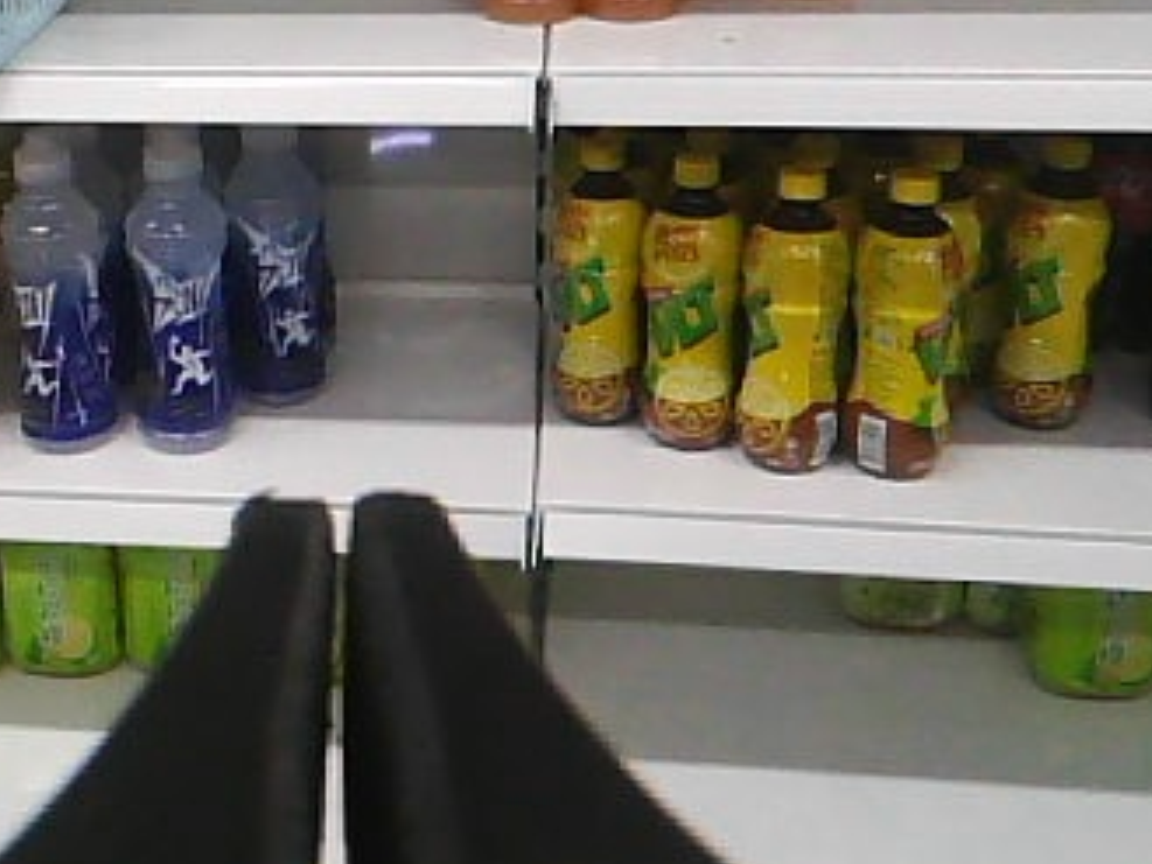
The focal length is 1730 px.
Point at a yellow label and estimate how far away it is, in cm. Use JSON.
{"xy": [1055, 246], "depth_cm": 115.2}
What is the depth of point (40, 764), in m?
1.30
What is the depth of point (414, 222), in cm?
145.3
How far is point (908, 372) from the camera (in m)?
1.11
